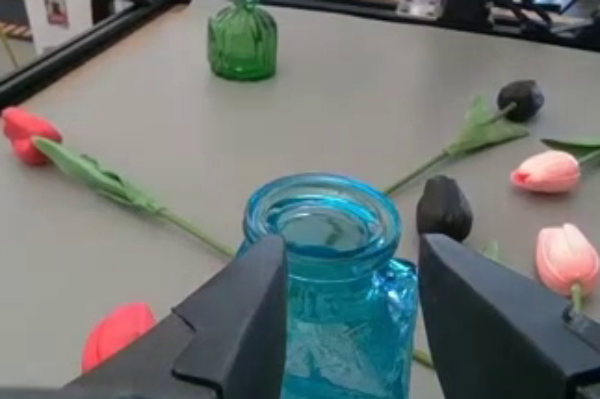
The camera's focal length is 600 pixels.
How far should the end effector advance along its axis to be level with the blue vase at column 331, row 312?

49 mm.

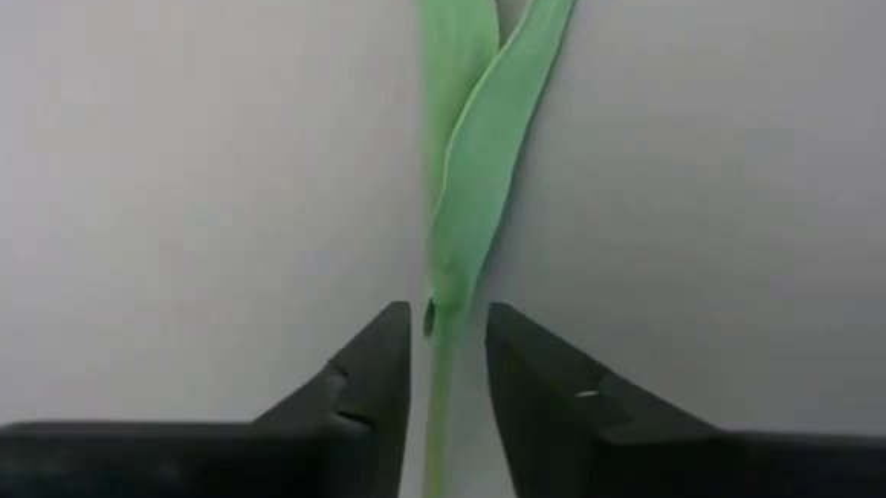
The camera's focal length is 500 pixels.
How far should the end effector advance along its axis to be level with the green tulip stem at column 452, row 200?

13 mm.

